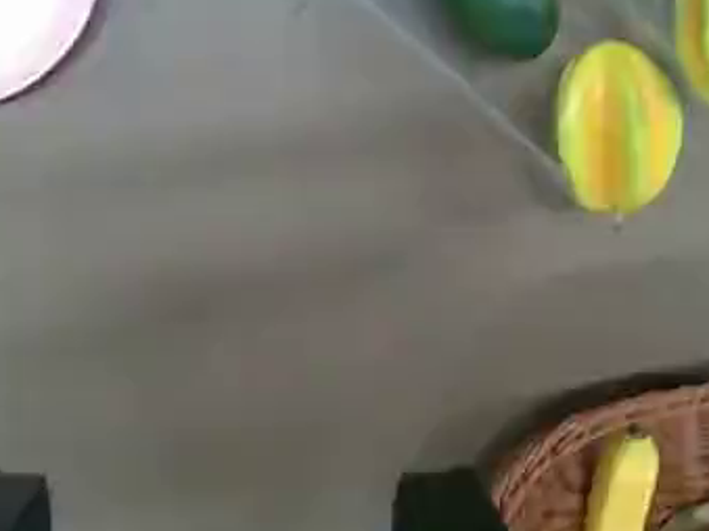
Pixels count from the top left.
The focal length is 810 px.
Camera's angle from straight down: 20°
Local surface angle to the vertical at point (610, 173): 59°
